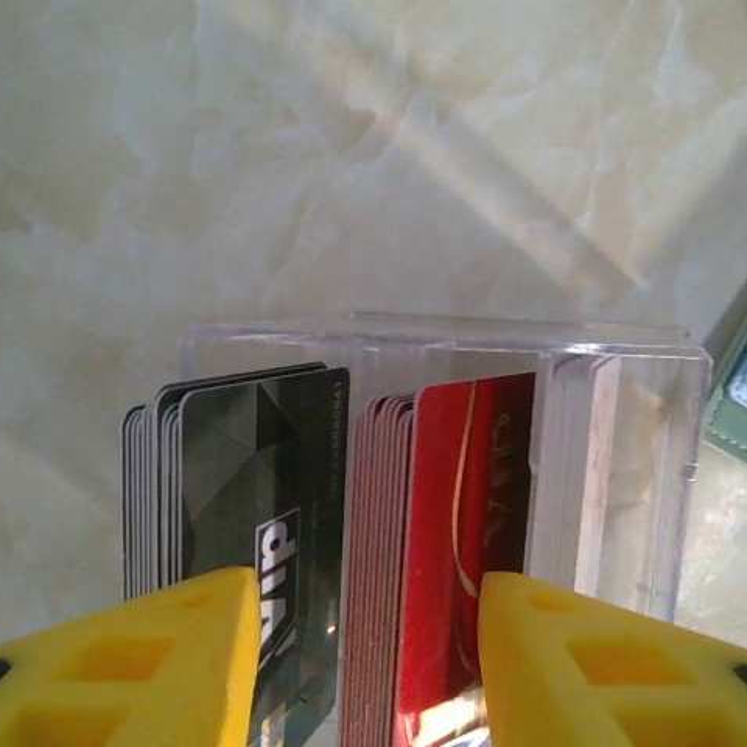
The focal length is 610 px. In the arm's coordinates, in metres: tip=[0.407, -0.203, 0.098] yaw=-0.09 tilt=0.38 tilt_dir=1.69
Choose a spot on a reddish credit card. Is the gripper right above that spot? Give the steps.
Reddish credit card: at (466, 520)
Spot straight below the gripper: (377, 558)
Offset right in the image ≈ 0.017 m
Offset up in the image ≈ 0.003 m
Image right, in the arm's axes = (cos(yaw), sin(yaw)) = (cos(-0.09), sin(-0.09)) = (0.996, -0.090)
Image up, in the arm's axes = (-sin(yaw), cos(yaw)) = (0.090, 0.996)
Move = offset right · image right + offset up · image up = 0.017 · (0.996, -0.090) + 0.003 · (0.090, 0.996) = (0.017, 0.001) m
Target = tip + move = (0.407, -0.203) + (0.017, 0.001) = (0.424, -0.202) m
Length of the move = √(0.017² + 0.001²) = 0.017 m
Lined up (within 0.02 m)? 0.017 < 0.02, so yes
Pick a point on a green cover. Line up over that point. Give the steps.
Green cover: at (736, 428)
Spot straight below the gripper: (377, 558)
Offset right in the image ≈ 0.091 m
Offset up in the image ≈ 0.016 m
Image right, in the arm's axes = (cos(yaw), sin(yaw)) = (cos(-0.09), sin(-0.09)) = (0.996, -0.090)
Image up, in the arm's axes = (-sin(yaw), cos(yaw)) = (0.090, 0.996)
Move = offset right · image right + offset up · image up = 0.091 · (0.996, -0.090) + 0.016 · (0.090, 0.996) = (0.092, 0.008) m
Target = tip + move = (0.407, -0.203) + (0.092, 0.008) = (0.499, -0.195) m
Length of the move = √(0.092² + 0.008²) = 0.092 m
Lined up before moving (within 0.02 m)? 0.092 ≥ 0.02, so no
